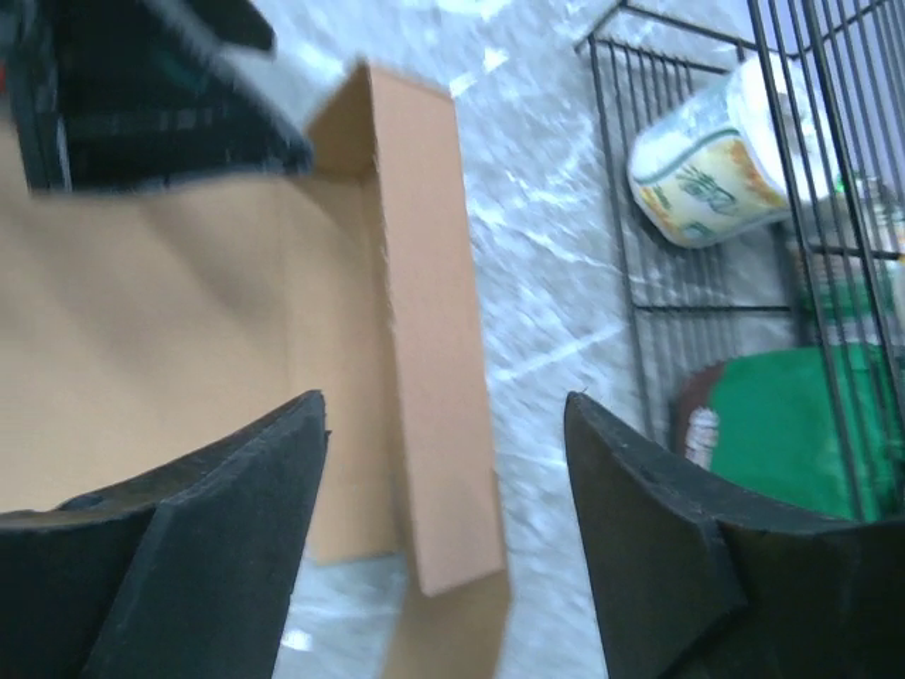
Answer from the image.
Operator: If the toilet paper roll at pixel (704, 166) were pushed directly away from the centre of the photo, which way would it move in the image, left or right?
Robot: Right.
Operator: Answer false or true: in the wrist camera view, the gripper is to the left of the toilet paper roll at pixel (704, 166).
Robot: True.
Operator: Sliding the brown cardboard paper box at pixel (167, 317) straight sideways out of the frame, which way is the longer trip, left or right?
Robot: Right.
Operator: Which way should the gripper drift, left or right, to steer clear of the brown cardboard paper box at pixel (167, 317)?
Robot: Right.
